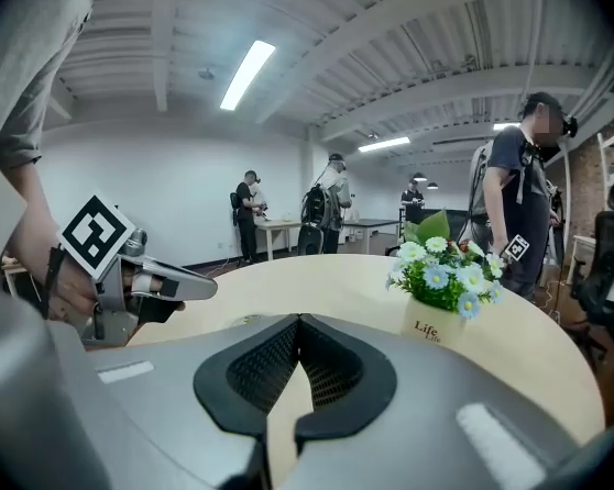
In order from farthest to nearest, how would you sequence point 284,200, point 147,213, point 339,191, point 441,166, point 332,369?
1. point 441,166
2. point 284,200
3. point 147,213
4. point 339,191
5. point 332,369

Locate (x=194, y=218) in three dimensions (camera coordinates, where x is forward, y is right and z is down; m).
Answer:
(2.440, -1.905, -0.437)

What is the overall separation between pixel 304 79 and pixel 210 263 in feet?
10.511

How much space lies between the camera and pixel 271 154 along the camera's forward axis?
300.3 centimetres

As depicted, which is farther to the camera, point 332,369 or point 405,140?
point 405,140

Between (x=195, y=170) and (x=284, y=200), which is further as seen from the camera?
(x=284, y=200)

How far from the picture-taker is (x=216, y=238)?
107.95 inches

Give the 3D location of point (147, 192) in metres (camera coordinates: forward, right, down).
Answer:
(1.898, -2.494, -0.786)

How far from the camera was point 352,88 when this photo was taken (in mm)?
1995

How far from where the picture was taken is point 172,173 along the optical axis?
2.061 meters

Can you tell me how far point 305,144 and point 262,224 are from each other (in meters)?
2.256

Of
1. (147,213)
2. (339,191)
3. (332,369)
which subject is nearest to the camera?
(332,369)

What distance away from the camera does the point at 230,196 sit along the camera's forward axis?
2572 millimetres

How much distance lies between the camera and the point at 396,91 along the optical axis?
1.918 metres

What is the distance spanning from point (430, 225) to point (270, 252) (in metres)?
2.283

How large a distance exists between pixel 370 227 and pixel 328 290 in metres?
1.800

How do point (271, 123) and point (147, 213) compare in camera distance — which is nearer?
point (147, 213)

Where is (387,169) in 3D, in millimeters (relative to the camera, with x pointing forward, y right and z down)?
(4788, 2644, -2408)

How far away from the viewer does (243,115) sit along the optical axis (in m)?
2.482

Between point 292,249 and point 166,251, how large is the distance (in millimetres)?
2436

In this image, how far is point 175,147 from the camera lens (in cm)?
198.3

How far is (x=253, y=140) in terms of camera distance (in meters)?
2.728

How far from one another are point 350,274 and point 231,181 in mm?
2878
